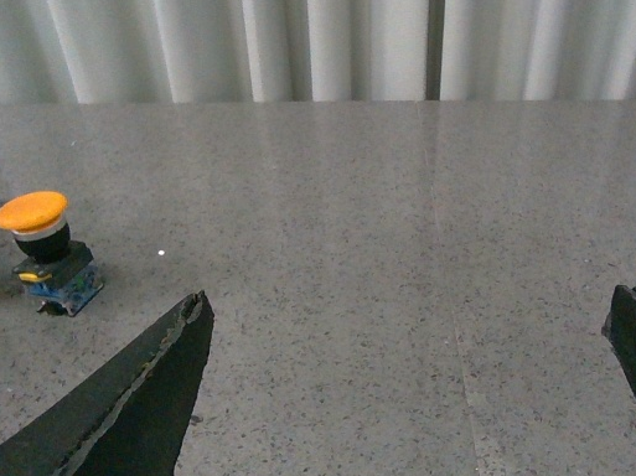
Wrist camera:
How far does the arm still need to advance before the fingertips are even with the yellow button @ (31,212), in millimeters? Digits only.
174

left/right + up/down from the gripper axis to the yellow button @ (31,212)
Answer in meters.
left by 0.205 / down by 0.088

